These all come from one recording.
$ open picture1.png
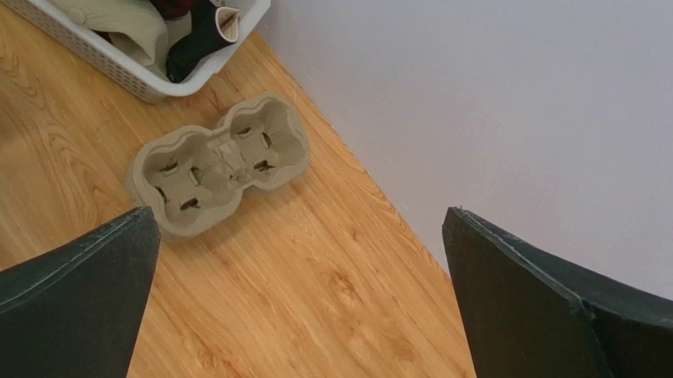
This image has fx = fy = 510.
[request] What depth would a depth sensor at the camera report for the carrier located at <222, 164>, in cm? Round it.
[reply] About 54 centimeters
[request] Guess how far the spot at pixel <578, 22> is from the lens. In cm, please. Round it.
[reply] About 47 centimeters
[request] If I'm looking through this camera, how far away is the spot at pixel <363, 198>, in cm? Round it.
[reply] About 73 centimeters
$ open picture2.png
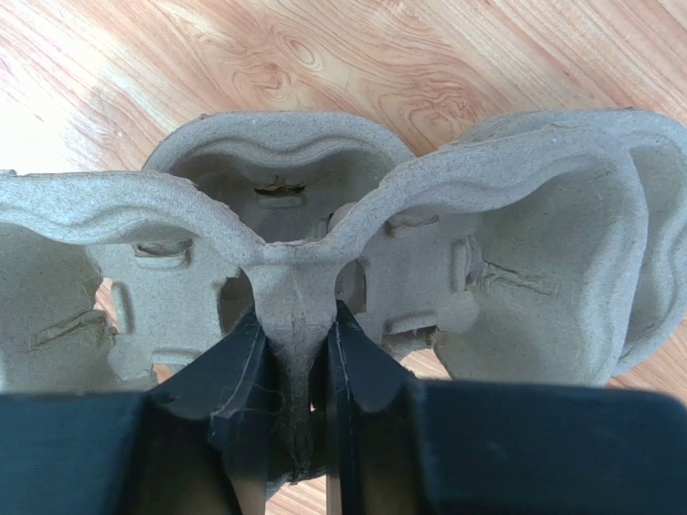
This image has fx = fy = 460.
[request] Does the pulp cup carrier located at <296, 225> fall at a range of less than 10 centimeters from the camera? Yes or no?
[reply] No
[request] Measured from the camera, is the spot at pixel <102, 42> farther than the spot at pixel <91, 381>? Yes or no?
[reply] Yes
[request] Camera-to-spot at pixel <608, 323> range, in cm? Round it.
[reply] About 15 centimeters
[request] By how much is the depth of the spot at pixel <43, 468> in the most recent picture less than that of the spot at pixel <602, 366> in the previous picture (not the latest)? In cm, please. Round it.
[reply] 5 centimeters
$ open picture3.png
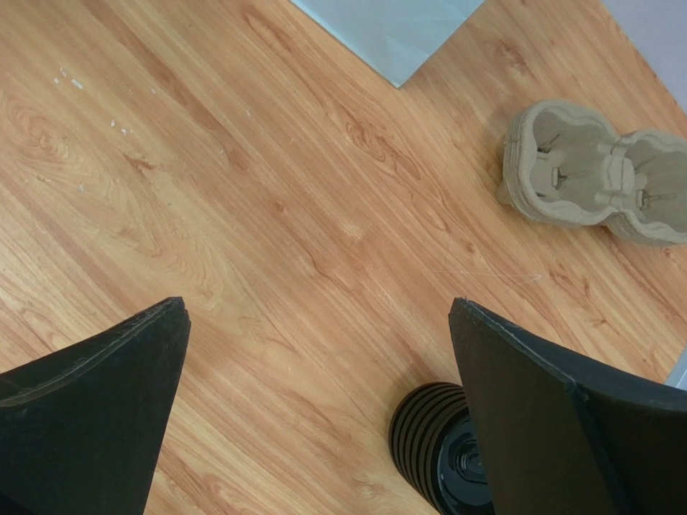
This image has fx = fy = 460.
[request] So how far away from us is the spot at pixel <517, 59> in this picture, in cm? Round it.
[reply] About 48 centimeters
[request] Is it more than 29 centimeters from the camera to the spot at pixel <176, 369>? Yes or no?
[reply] No
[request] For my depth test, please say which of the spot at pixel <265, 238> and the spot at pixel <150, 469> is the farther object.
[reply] The spot at pixel <265, 238>
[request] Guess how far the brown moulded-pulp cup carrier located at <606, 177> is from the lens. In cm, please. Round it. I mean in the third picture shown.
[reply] About 42 centimeters
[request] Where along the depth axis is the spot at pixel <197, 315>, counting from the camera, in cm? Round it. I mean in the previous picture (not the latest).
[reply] About 15 centimeters
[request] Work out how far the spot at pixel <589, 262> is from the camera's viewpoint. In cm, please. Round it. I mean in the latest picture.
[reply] About 48 centimeters
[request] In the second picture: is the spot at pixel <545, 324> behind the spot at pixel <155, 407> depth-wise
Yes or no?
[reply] Yes
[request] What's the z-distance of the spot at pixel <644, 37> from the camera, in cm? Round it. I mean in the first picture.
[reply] About 45 centimeters
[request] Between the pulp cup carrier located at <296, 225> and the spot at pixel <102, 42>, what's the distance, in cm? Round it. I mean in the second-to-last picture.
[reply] About 12 centimeters
